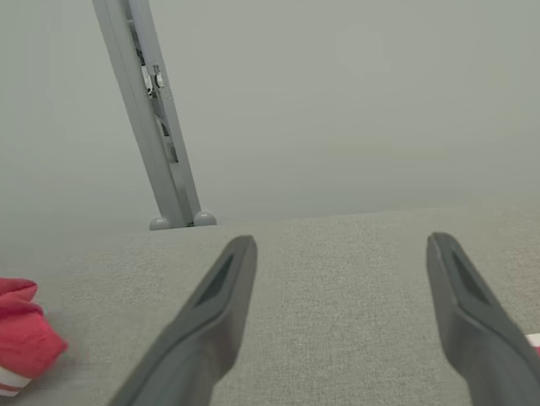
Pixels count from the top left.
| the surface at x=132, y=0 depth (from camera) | 0.649 m. |
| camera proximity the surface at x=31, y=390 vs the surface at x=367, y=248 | The surface at x=31, y=390. |
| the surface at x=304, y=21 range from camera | 0.629 m. |
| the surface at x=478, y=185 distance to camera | 0.711 m. |
